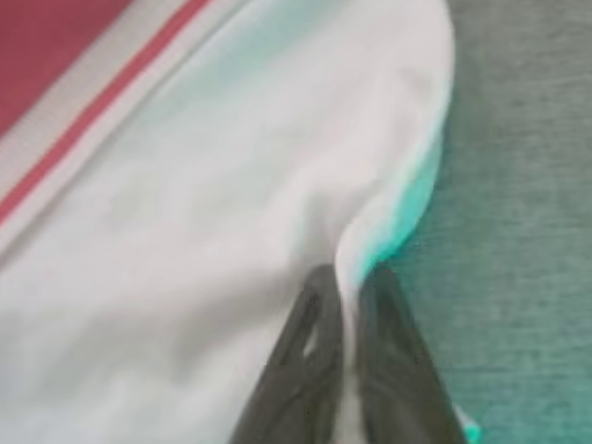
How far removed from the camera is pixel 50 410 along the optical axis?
10.1cm

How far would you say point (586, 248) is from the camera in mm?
91

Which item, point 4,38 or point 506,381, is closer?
point 506,381

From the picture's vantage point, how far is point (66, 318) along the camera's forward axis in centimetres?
10.3

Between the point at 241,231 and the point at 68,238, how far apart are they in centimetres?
3.2

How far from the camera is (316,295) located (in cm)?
9.4

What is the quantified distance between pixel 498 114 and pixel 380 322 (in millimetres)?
47

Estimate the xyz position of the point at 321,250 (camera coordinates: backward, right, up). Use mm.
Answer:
(-99, 5, -5)

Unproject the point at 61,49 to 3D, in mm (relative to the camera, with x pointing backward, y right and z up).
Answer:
(-114, -45, 33)

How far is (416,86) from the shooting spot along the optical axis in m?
0.103

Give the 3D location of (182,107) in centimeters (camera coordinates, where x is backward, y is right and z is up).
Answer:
(-11.2, -2.1, 2.2)

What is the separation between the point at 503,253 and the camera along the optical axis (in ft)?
0.308

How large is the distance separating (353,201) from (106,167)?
1.88 inches

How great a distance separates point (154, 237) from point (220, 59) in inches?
1.42

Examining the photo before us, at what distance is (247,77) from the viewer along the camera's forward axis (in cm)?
11.1

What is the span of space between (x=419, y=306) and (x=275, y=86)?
5.0 cm

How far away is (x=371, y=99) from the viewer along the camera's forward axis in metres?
0.105

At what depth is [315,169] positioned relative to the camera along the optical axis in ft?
0.339

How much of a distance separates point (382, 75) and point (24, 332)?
7.9cm
